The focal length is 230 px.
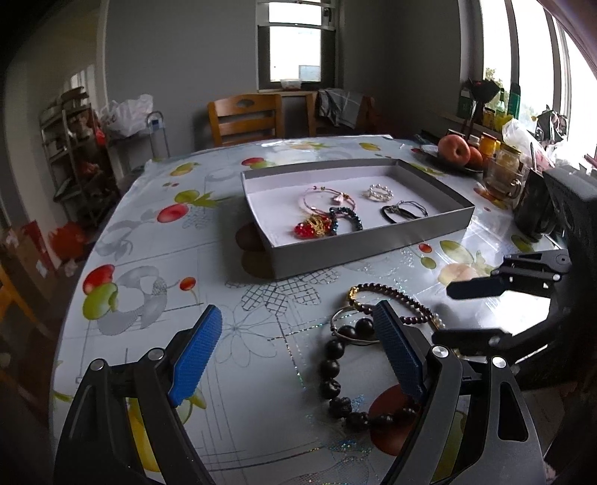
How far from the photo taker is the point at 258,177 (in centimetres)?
32.6

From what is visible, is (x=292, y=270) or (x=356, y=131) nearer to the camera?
(x=292, y=270)

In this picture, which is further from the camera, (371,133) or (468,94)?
(371,133)

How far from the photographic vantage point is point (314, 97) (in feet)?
3.501

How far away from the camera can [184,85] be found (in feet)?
3.003

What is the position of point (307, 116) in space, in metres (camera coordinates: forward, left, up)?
(1.143, -0.048, 0.732)

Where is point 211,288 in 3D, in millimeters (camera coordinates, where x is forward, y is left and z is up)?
(194, 79, -38)

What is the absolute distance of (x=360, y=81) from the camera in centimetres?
117.0

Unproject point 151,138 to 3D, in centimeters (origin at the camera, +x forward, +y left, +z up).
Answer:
(94.9, 78.9, 57.8)

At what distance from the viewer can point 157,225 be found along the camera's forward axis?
0.906 ft

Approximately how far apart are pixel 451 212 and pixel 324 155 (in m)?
0.336

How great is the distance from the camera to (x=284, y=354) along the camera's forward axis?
0.482 ft

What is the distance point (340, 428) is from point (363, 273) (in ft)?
0.453

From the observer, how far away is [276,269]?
19.0cm

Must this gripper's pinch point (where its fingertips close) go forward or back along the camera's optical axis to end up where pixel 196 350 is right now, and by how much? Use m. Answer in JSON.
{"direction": "back", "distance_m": 0.049}

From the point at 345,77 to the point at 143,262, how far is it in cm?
149.6

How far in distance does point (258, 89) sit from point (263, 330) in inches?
53.95

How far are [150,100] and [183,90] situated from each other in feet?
0.707

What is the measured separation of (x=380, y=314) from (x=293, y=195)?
0.252m

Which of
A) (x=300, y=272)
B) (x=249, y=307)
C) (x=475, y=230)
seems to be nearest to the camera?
(x=249, y=307)

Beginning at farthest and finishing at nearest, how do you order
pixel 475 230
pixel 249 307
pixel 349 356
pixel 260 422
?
pixel 475 230 → pixel 249 307 → pixel 349 356 → pixel 260 422

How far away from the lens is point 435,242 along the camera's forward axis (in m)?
0.245

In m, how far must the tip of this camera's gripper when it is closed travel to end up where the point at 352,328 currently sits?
0.048

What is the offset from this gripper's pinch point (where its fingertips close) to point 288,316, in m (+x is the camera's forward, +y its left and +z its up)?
(0.042, 0.008, -0.019)

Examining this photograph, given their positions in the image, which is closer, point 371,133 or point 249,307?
point 249,307

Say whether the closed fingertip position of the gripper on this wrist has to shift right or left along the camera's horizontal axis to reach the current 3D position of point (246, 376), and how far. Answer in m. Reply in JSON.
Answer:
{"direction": "left", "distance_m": 0.035}

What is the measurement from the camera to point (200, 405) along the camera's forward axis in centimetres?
11.3
